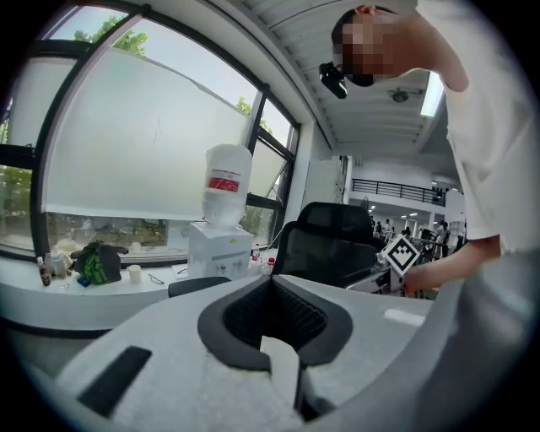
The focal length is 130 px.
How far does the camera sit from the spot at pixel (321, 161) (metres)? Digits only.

1.72

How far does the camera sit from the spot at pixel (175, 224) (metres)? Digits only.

1.02

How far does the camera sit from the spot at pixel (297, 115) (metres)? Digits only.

1.76

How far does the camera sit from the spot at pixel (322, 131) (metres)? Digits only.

2.15

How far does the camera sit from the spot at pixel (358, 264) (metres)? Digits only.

0.47

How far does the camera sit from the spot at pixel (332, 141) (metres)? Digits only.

2.50

